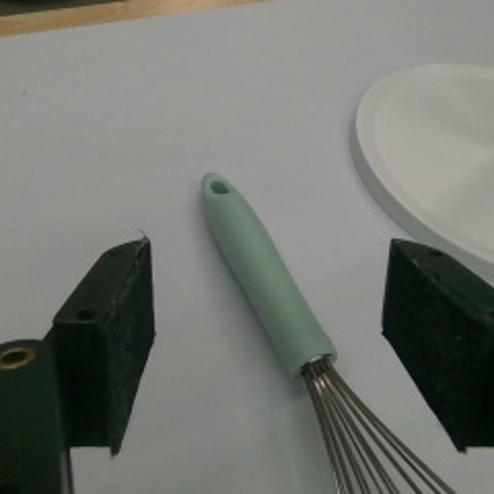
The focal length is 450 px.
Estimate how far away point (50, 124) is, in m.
0.280
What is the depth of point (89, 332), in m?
0.070
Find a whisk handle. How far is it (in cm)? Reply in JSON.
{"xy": [299, 338], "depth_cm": 17.7}
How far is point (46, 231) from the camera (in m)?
0.230
